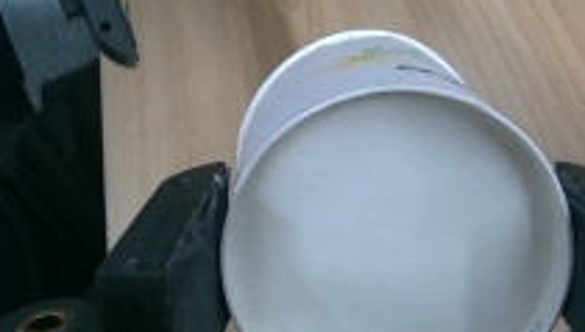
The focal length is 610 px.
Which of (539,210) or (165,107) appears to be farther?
(165,107)

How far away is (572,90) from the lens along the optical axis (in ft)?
0.894

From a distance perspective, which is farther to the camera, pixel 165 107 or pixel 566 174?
pixel 165 107

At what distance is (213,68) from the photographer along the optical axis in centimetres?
30.0

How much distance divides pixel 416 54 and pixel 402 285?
46 mm

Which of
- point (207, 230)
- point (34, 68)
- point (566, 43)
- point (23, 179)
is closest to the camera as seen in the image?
point (207, 230)

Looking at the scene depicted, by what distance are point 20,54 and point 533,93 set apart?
1138 mm

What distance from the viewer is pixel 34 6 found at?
1.267 m

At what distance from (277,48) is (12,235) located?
0.172 meters

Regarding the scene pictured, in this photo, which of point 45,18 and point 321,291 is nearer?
point 321,291

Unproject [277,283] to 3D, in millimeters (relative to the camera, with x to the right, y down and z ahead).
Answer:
(-2, 17, 90)

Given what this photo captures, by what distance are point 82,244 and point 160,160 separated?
0.115 m

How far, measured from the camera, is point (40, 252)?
1.093 feet

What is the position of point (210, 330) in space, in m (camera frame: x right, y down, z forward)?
(-0.011, 0.023, 0.085)

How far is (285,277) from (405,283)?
0.058ft

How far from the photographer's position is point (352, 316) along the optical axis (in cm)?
9.0

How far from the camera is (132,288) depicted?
6.9cm

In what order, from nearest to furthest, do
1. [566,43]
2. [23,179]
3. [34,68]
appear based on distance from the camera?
1. [566,43]
2. [23,179]
3. [34,68]

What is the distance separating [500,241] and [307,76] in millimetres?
40

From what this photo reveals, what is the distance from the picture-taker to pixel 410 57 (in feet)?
0.347

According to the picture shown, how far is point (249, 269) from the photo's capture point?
3.52 inches

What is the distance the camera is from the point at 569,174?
0.094m

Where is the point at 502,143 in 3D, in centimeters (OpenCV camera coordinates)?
(2.9, -0.3, 8.3)
